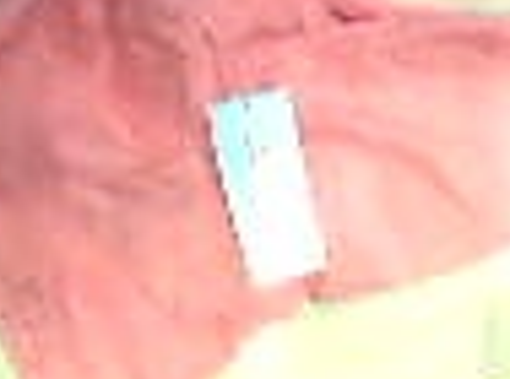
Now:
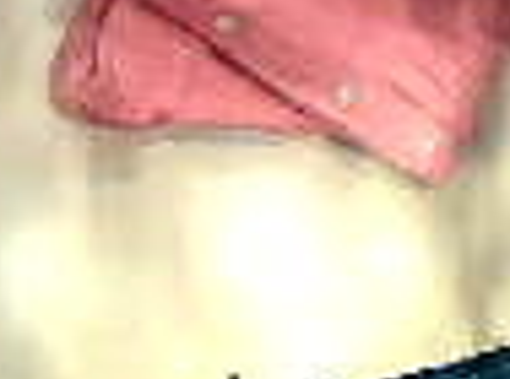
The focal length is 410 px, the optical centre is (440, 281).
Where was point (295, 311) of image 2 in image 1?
out of view
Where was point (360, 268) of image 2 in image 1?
out of view
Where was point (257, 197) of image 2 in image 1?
out of view
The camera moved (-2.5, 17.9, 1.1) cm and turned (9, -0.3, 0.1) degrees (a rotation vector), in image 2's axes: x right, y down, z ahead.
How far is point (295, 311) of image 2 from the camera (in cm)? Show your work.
Same point in image 1: out of view, so can't triangulate
Estimated depth: about 30.7 cm
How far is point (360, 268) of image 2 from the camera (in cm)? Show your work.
Same point in image 1: out of view, so can't triangulate
Estimated depth: about 33.3 cm
